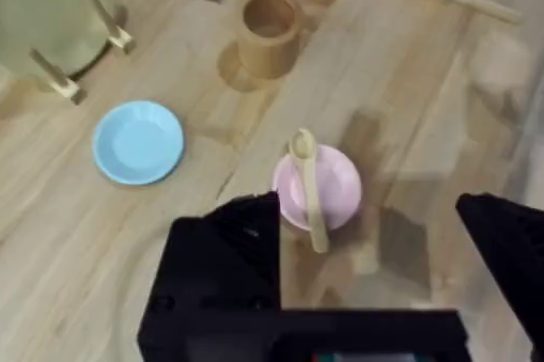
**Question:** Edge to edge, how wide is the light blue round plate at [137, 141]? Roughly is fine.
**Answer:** Approx. 8 centimetres

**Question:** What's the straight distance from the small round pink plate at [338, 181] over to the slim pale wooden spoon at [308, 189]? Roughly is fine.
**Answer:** Approx. 3 centimetres

